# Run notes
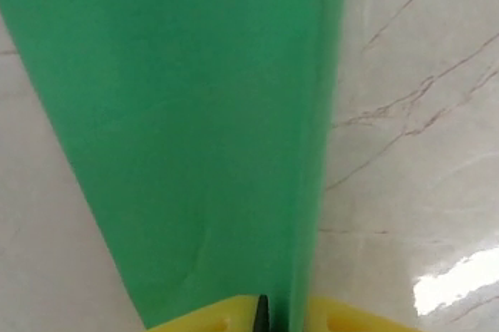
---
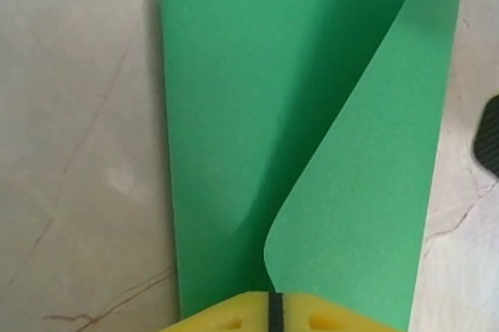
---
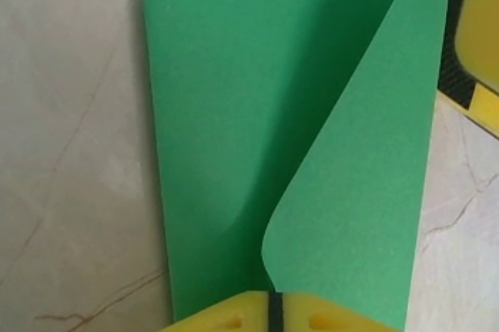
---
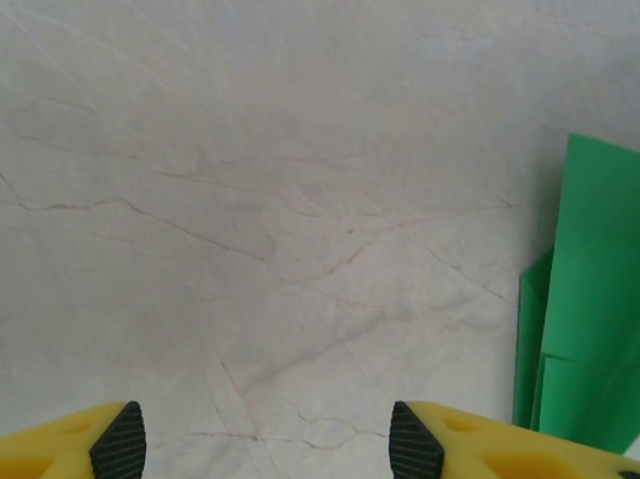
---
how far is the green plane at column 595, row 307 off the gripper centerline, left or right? 14.0 cm to the right
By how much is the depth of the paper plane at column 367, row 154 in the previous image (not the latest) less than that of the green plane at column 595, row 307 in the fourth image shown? 9.1 cm
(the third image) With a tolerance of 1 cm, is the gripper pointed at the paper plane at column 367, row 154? no
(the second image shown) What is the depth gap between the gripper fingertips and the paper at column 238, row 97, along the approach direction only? 1.3 cm
